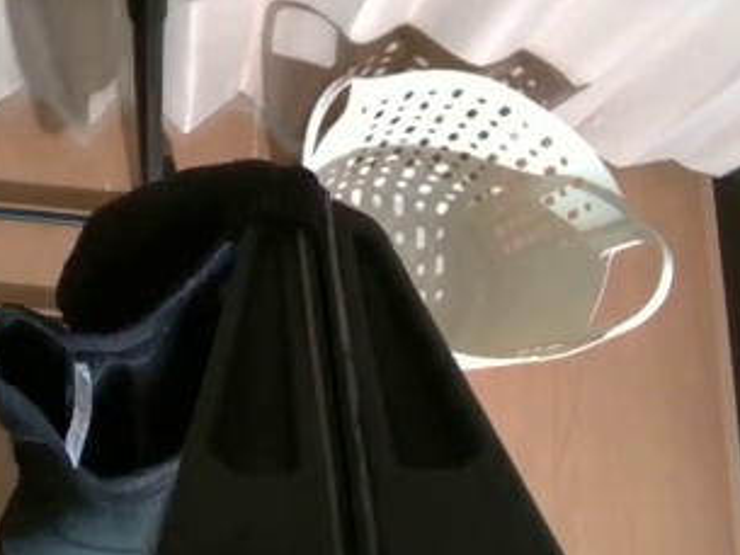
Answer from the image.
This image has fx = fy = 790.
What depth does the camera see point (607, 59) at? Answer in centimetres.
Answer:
I'd estimate 114 cm.
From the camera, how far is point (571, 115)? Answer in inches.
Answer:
About 51 in.
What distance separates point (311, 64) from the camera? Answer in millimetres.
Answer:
It's roughly 1101 mm from the lens.
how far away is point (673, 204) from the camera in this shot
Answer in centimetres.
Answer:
That's 149 cm.
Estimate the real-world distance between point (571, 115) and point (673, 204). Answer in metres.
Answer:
0.33 m
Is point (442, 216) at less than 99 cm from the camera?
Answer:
nope
